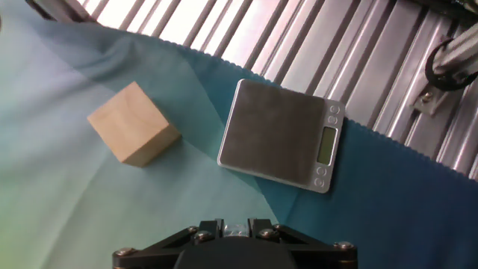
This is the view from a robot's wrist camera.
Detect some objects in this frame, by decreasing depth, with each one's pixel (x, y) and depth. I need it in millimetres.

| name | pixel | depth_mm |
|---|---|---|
| silver digital scale | [284, 136] | 373 |
| blue cloth | [401, 208] | 367 |
| wooden cube | [129, 122] | 336 |

